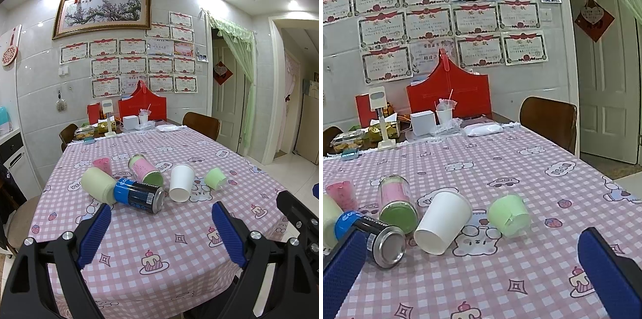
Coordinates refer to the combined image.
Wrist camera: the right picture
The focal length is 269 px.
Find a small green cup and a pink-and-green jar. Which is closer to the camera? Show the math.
Small green cup: at (510, 215), depth ~ 38.5 cm
Pink-and-green jar: at (397, 204), depth ~ 42.8 cm
Comparison: 38.5 < 42.8
Closer: small green cup
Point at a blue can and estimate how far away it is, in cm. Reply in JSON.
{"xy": [372, 236], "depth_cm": 34.6}
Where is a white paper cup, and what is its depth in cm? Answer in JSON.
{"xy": [443, 221], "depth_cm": 38.7}
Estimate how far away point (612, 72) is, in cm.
214.8
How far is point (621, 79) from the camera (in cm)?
210.0
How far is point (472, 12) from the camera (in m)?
1.419
